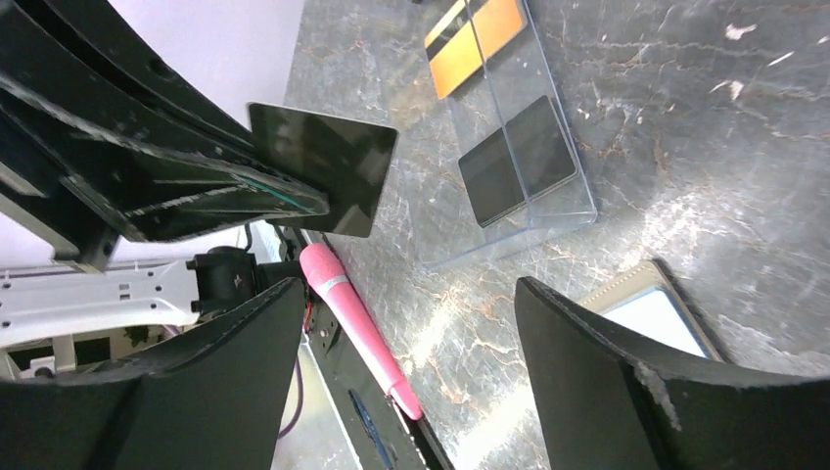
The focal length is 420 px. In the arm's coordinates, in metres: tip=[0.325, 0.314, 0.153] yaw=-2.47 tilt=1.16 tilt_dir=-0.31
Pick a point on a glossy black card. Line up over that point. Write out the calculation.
Glossy black card: at (330, 151)
Where the gripper would land: (612, 262)
Offset right in the image ≈ -0.031 m
Offset up in the image ≈ 0.050 m
Image right, in the arm's axes = (cos(yaw), sin(yaw)) = (cos(-2.47), sin(-2.47)) = (-0.783, -0.622)
Image up, in the arm's axes = (-sin(yaw), cos(yaw)) = (0.622, -0.783)
Move = offset right * image right + offset up * image up = -0.031 * (-0.783, -0.622) + 0.050 * (0.622, -0.783) = (0.055, -0.020) m
New position = tip + move = (0.325, 0.314) + (0.055, -0.020) = (0.380, 0.294) m
Distance to move = sqrt(0.055^2 + (-0.020)^2) = 0.059 m
Lined up before the move (within 0.02 m)? 0.059 >= 0.02, so no
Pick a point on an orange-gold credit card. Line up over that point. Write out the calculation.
Orange-gold credit card: at (499, 19)
Where the gripper would land: (612, 262)
Offset right in the image ≈ -0.078 m
Offset up in the image ≈ 0.165 m
Image right, in the arm's axes = (cos(yaw), sin(yaw)) = (cos(-2.47), sin(-2.47)) = (-0.783, -0.622)
Image up, in the arm's axes = (-sin(yaw), cos(yaw)) = (0.622, -0.783)
Move = offset right * image right + offset up * image up = -0.078 * (-0.783, -0.622) + 0.165 * (0.622, -0.783) = (0.164, -0.081) m
New position = tip + move = (0.325, 0.314) + (0.164, -0.081) = (0.489, 0.233) m
Distance to move = sqrt(0.164^2 + (-0.081)^2) = 0.183 m
Lined up before the move (within 0.02 m)? 0.183 >= 0.02, so no
